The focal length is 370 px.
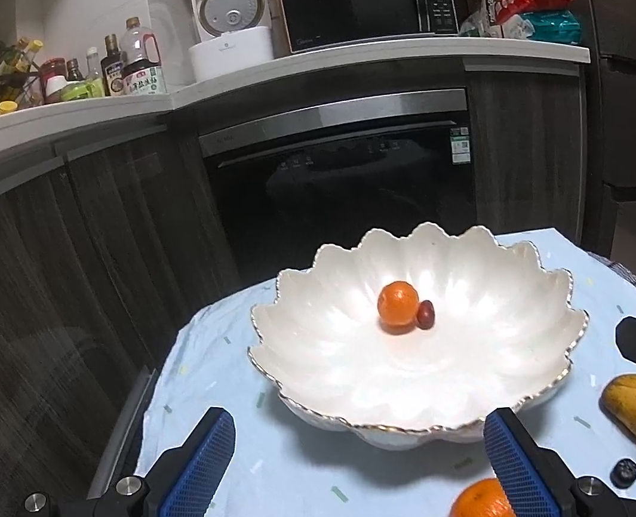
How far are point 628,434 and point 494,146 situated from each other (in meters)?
0.717

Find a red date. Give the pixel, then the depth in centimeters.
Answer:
(426, 315), 34.3 centimeters

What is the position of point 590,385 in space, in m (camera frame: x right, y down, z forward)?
(0.226, 0.100, 0.231)

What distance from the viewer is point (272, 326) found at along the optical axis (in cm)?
32.7

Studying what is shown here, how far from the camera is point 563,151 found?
741 mm

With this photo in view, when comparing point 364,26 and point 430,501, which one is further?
point 364,26

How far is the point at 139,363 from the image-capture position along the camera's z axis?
0.474 meters

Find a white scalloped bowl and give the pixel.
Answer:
[304, 374]

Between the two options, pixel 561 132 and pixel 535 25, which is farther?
pixel 561 132

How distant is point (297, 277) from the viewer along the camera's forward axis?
38.2 cm

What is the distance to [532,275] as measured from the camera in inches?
12.32

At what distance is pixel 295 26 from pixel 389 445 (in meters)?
0.941

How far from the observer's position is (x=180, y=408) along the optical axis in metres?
0.311

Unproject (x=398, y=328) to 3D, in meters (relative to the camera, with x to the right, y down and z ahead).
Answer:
(0.079, 0.069, 0.353)

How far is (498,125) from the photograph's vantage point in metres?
0.730

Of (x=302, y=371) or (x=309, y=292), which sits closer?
(x=302, y=371)

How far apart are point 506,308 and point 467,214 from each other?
1.797ft

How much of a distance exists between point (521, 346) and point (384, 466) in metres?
0.162

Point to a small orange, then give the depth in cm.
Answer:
[398, 305], 33.8 cm

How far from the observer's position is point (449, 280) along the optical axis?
39.2 cm
